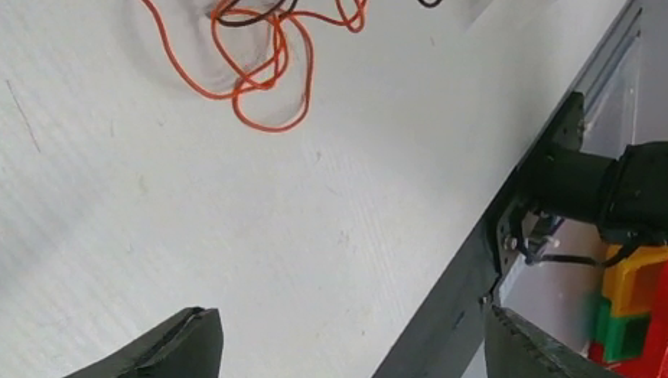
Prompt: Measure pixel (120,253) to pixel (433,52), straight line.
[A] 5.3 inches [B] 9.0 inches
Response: [B]

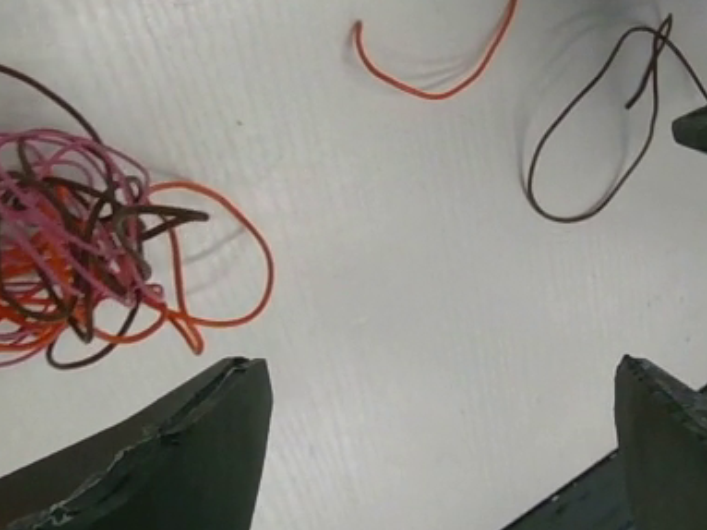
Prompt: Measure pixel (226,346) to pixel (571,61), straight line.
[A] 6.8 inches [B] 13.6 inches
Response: [A]

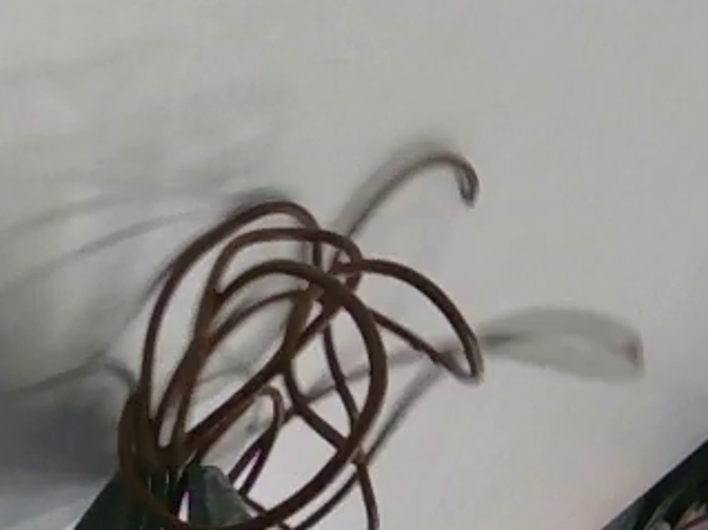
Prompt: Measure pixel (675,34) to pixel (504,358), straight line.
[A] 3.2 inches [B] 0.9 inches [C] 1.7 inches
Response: [A]

